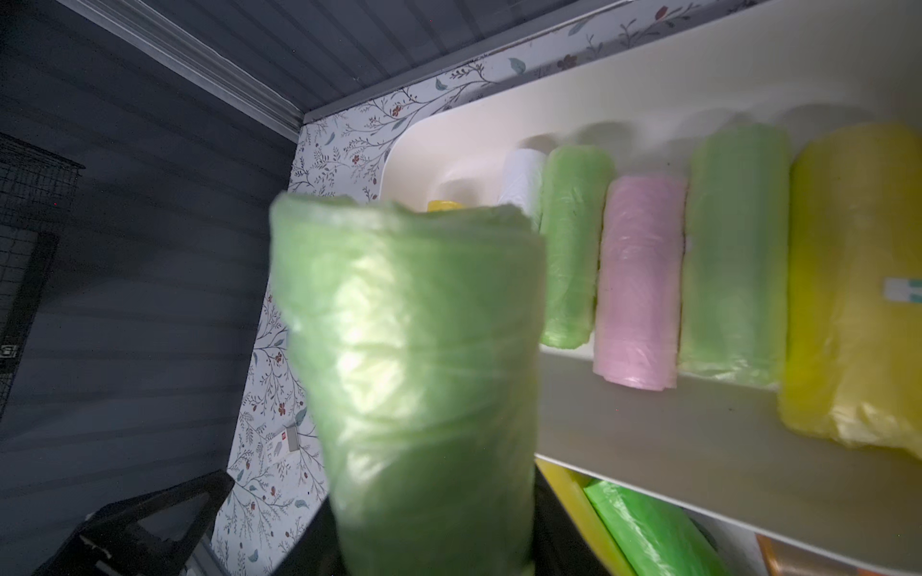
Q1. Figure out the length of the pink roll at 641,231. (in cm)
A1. 13cm

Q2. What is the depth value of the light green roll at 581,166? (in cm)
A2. 24cm

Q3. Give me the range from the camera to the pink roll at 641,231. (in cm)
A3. 22cm

